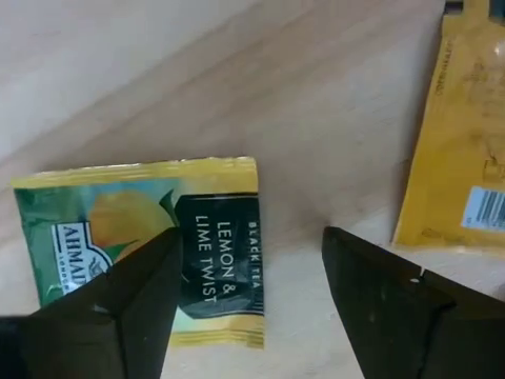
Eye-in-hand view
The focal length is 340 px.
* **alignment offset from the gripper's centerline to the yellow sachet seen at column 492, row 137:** 6 centimeters to the right; 4 centimeters up
